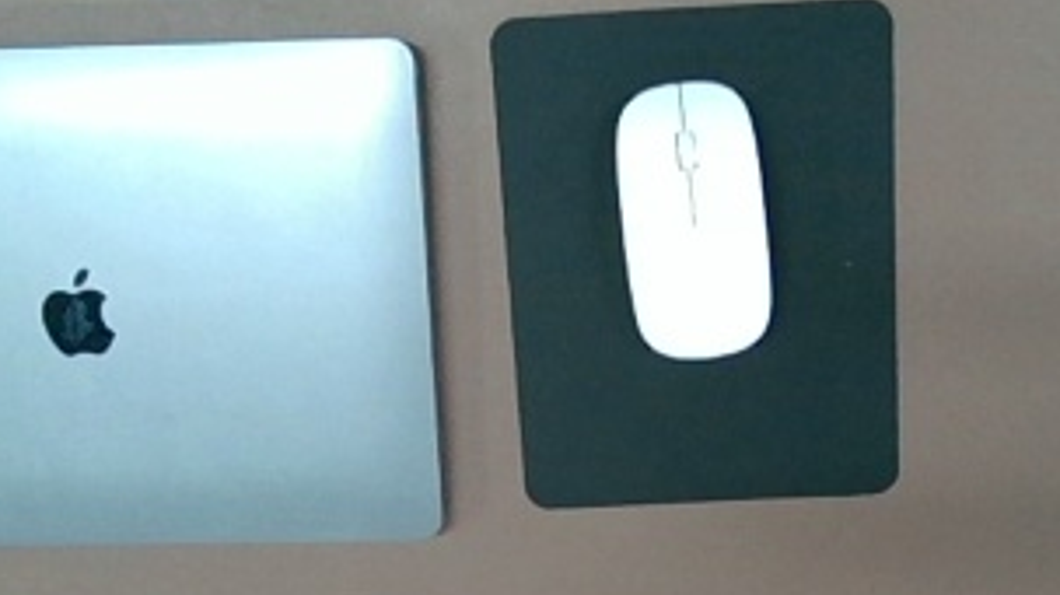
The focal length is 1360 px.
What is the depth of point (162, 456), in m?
0.589
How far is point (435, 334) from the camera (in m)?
0.581
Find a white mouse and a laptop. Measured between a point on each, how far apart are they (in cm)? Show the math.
White mouse: pixel (694, 208), depth ≈ 54.3 cm
Laptop: pixel (64, 295), depth ≈ 57.1 cm
Gap in the image plane ≈ 26.7 cm
Depth gap = 57.1 − 54.3 = 2.8 cm
Total distance = √(gap in the image plane² + depth gap²) = √(26.7² + 2.8²) = 26.8 cm
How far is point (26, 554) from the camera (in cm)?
60.6
